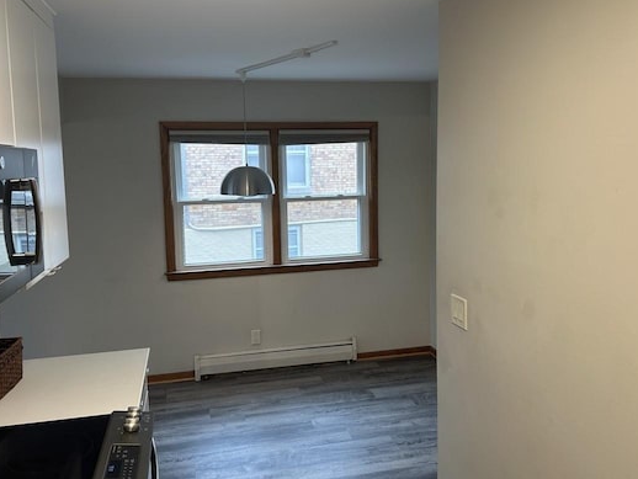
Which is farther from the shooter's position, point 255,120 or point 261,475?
point 255,120

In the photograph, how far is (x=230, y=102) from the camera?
439 cm

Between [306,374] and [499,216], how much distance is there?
309cm

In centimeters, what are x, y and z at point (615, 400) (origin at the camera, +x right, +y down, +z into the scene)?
(78, 42, 143)

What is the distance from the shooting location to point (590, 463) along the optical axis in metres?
1.53

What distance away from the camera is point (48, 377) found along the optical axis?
2282mm

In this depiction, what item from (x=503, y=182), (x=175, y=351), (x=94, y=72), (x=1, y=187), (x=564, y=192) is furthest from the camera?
(x=175, y=351)

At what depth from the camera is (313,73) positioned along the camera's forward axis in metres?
4.08

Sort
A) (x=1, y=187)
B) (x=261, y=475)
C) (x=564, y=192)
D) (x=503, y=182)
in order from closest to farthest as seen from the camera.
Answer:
(x=1, y=187)
(x=564, y=192)
(x=503, y=182)
(x=261, y=475)

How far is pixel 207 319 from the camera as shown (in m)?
4.57

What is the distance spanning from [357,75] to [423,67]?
60 cm

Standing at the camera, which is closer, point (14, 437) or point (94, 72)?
point (14, 437)

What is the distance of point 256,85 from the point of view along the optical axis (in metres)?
4.41

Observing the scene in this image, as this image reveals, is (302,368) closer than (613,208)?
No

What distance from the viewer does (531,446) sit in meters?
1.79

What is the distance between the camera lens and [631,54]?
51.1 inches

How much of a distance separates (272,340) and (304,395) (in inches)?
26.8

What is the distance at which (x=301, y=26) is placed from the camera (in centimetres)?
258

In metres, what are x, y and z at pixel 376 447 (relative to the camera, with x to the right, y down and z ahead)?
(0.36, 1.31, 3.44)

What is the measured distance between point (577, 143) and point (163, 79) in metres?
3.48

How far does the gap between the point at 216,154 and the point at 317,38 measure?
1844 millimetres

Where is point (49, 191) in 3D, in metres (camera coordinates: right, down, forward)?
(-1.03, -0.19, 2.06)

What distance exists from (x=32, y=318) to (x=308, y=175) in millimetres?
2479
